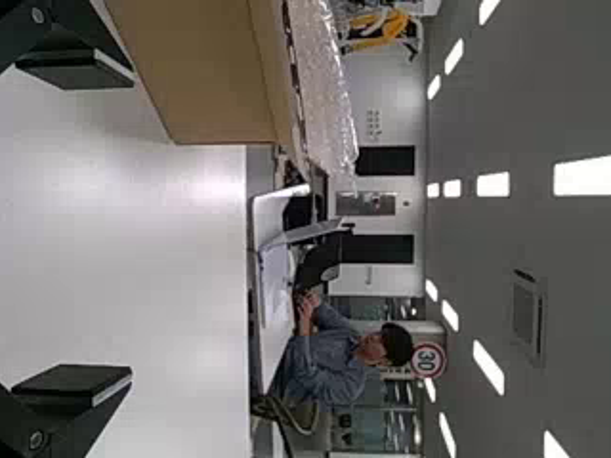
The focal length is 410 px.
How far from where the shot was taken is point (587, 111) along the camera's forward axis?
2.976 meters

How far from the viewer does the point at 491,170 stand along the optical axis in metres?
5.066

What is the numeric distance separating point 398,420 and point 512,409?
6043 mm

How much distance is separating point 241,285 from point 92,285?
36.9 cm

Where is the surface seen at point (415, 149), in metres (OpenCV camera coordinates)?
(2.539, -1.833, 9.406)

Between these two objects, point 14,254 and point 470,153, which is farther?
point 470,153

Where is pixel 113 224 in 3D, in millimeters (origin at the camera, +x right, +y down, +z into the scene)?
(-171, -4, 378)

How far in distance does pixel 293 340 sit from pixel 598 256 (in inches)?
94.20

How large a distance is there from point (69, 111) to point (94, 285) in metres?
0.142

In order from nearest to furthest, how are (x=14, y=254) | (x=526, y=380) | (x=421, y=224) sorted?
(x=14, y=254) < (x=526, y=380) < (x=421, y=224)

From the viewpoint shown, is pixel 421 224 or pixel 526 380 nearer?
pixel 526 380

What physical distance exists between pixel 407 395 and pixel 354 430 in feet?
5.200

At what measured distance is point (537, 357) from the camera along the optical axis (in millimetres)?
3853

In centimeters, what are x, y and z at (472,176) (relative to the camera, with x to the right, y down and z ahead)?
(245.3, -77.2, 592.7)

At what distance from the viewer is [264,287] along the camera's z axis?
1246 millimetres

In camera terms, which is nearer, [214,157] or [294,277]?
[214,157]

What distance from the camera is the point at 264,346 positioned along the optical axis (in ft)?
4.224

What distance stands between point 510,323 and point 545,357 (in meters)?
0.826

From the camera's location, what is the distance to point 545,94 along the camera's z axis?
363.3cm

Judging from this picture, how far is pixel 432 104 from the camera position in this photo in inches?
342.89

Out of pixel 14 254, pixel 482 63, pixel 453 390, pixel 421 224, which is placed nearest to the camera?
pixel 14 254

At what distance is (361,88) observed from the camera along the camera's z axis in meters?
9.427

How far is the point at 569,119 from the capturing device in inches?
126.82
